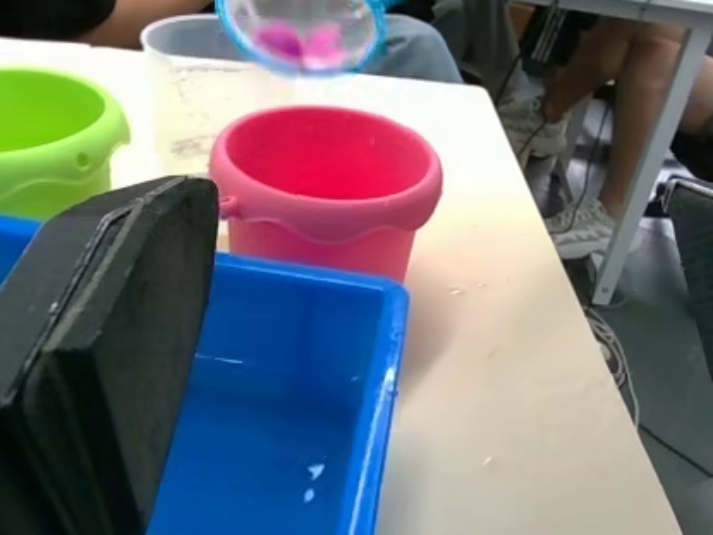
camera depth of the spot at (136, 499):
70 mm
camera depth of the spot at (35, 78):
375 mm
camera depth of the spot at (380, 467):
208 mm
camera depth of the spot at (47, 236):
71 mm
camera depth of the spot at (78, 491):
65 mm
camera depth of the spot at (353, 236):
303 mm
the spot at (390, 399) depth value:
225 mm
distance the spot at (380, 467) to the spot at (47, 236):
155 mm
